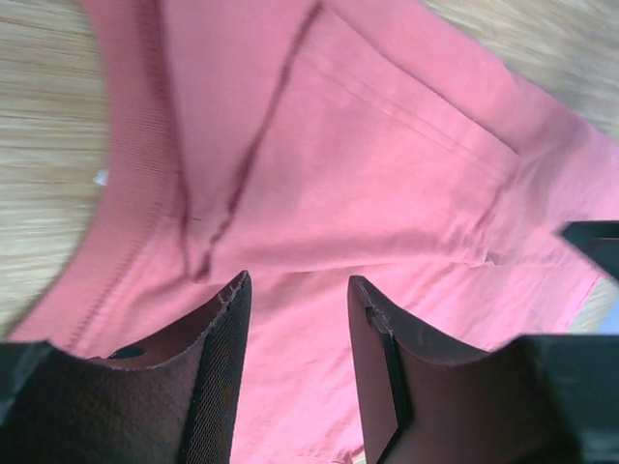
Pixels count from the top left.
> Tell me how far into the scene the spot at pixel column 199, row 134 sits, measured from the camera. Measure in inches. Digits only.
5.9
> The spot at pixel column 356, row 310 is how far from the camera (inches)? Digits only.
4.9
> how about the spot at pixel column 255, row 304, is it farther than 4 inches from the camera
Yes
